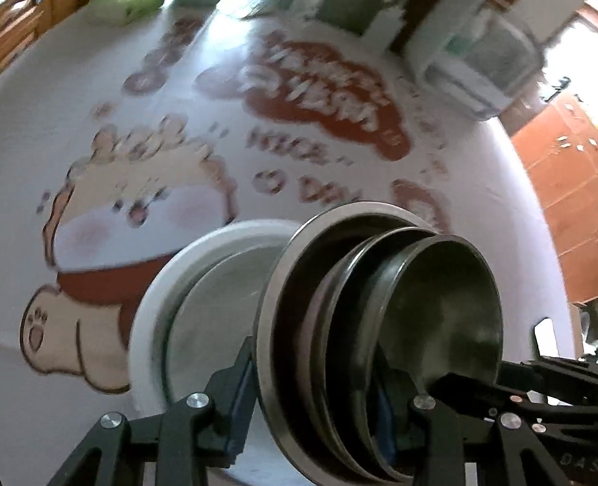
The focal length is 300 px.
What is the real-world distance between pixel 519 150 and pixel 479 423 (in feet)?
8.171

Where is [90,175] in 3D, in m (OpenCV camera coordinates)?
(-0.195, -0.068, 0.224)

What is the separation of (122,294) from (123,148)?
0.490ft

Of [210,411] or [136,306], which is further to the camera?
[136,306]

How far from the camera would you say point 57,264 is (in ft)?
0.599

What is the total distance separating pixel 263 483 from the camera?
147mm

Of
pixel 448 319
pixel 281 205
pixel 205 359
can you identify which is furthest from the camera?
pixel 281 205

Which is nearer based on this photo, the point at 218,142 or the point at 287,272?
the point at 287,272

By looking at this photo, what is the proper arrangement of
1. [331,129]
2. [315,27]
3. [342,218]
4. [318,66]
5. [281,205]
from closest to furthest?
[342,218] < [281,205] < [331,129] < [318,66] < [315,27]

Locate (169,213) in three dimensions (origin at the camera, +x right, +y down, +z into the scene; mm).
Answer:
(-111, -27, 238)

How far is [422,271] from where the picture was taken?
14.2cm

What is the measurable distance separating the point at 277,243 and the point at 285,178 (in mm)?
95

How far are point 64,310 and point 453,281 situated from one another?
26.8 centimetres

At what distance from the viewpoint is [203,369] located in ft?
0.566

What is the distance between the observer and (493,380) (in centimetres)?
12.9

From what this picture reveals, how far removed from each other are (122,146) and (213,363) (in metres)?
0.225

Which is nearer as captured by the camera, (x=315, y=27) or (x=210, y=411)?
(x=210, y=411)

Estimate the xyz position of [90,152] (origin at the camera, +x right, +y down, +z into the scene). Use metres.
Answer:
(-0.207, -0.096, 0.233)

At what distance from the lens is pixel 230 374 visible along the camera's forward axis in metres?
0.089

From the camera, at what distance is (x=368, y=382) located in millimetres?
87

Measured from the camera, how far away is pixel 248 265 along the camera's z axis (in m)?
0.211

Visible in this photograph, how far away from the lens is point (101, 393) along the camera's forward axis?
6.19 inches

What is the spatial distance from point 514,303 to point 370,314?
407 mm
